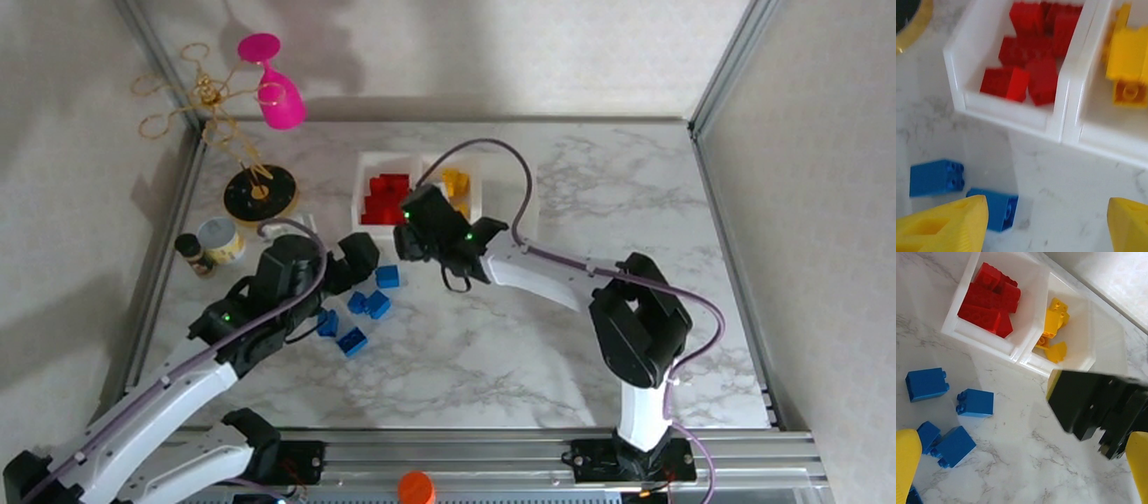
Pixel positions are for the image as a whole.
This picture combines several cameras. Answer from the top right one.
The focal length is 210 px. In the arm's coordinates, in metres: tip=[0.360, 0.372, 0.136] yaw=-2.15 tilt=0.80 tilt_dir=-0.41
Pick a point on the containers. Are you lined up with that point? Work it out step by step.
Containers: at (1070, 99)
Going straight down, the gripper lands at: (1068, 205)
Gap right in the image ≈ 0.009 m
Gap up in the image ≈ 0.079 m
Image right, in the arm's axes = (cos(yaw), sin(yaw)) = (cos(-2.15), sin(-2.15)) = (-0.547, -0.837)
Image up, in the arm's axes = (-sin(yaw), cos(yaw)) = (0.837, -0.547)
Move = gap right × image right + gap up × image up = 0.009 × (-0.547, -0.837) + 0.079 × (0.837, -0.547) = (0.061, -0.051) m
Goal = tip + move = (0.360, 0.372) + (0.061, -0.051) = (0.421, 0.321) m
Length of the move = √(0.061² + (-0.051)²) = 0.080 m
Lined up (within 0.02 m)? 0.080 ≥ 0.02, so no
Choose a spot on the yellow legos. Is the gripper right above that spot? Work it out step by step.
Yellow legos: at (1141, 50)
Going straight down, the gripper lands at: (1068, 205)
Gap right in the image ≈ 0.069 m
Gap up in the image ≈ 0.119 m
Image right, in the arm's axes = (cos(yaw), sin(yaw)) = (cos(-2.15), sin(-2.15)) = (-0.547, -0.837)
Image up, in the arm's axes = (-sin(yaw), cos(yaw)) = (0.837, -0.547)
Move = gap right × image right + gap up × image up = 0.069 × (-0.547, -0.837) + 0.119 × (0.837, -0.547) = (0.062, -0.123) m
Goal = tip + move = (0.360, 0.372) + (0.062, -0.123) = (0.422, 0.249) m
Length of the move = √(0.062² + (-0.123)²) = 0.138 m
Lined up (within 0.02 m)? 0.138 ≥ 0.02, so no
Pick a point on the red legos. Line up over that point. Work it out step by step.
Red legos: at (1031, 57)
Going straight down, the gripper lands at: (1068, 205)
Gap right in the image ≈ -0.035 m
Gap up in the image ≈ 0.155 m
Image right, in the arm's axes = (cos(yaw), sin(yaw)) = (cos(-2.15), sin(-2.15)) = (-0.547, -0.837)
Image up, in the arm's axes = (-sin(yaw), cos(yaw)) = (0.837, -0.547)
Move = gap right × image right + gap up × image up = -0.035 × (-0.547, -0.837) + 0.155 × (0.837, -0.547) = (0.149, -0.055) m
Goal = tip + move = (0.360, 0.372) + (0.149, -0.055) = (0.509, 0.317) m
Length of the move = √(0.149² + (-0.055)²) = 0.159 m
Lined up to begin with (within 0.02 m)? 0.159 ≥ 0.02, so no
